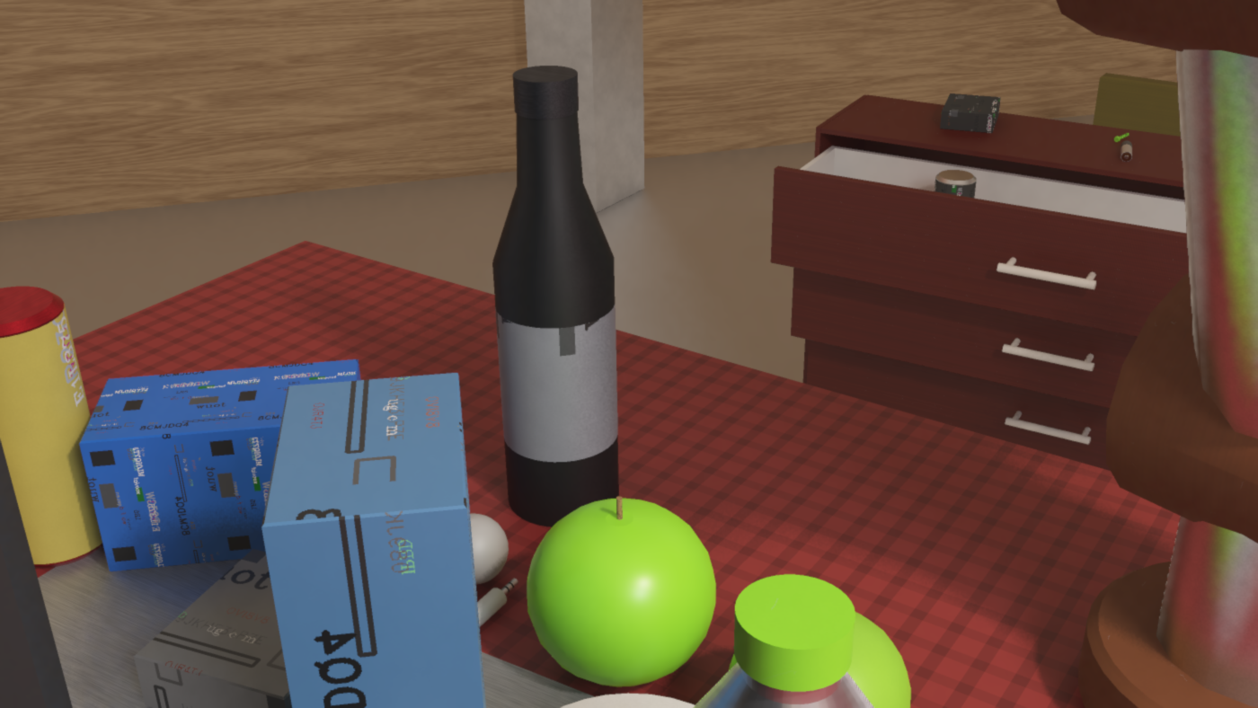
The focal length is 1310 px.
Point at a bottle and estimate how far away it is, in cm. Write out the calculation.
Location: (554, 314)
Edge pixels: (495, 299), (613, 292)
Size in pixels = sqrt((613 - 495)**2 + (299 - 292)**2) = 118 px
Actual size ~ 5.8 cm
Depth = focal length * actual size / size in pixels = 1310 * 5.8 / 118 = 64.4 cm
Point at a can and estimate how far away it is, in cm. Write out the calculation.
Location: (45, 426)
Edge pixels: (31, 287), (59, 565)
Size in pixels = sqrt((59 - 31)**2 + (565 - 287)**2) = 279 px
Actual size ~ 13.9 cm
Depth = focal length * actual size / size in pixels = 1310 * 13.9 / 279 = 65.3 cm
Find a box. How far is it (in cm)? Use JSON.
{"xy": [190, 460], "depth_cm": 63.0}
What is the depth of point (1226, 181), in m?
0.39
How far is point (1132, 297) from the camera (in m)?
1.59
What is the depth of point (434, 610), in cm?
42.3
